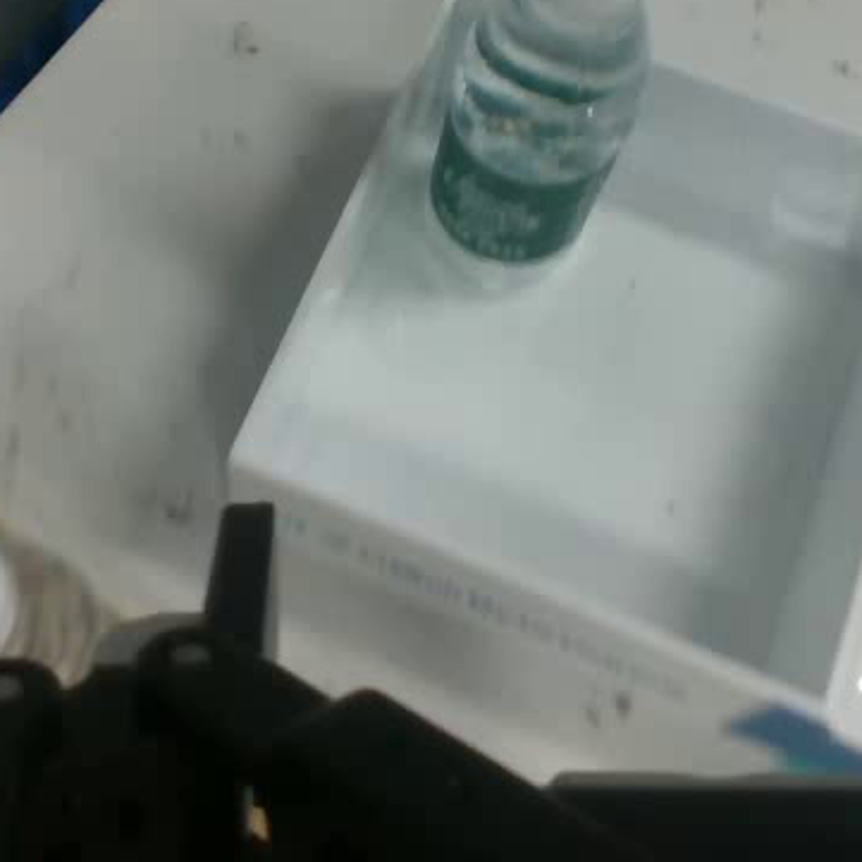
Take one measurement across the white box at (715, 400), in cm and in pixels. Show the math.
Physical size ~ 22.6 cm
Opposite edges: (592, 721), (821, 126)
Size in the image = sqrt((821 - 592)**2 + (721 - 126)**2) = 638 px
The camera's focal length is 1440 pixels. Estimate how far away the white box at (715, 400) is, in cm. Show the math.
Depth = focal length * physical size / size in the image = 1440 * 22.6 / 638 = 51.0 cm
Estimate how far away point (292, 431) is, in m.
0.54
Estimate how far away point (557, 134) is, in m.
0.46
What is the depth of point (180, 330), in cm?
54.9
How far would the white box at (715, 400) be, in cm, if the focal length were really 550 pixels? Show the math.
Depth = focal length * physical size / size in the image = 550 * 22.6 / 638 = 19.5 cm
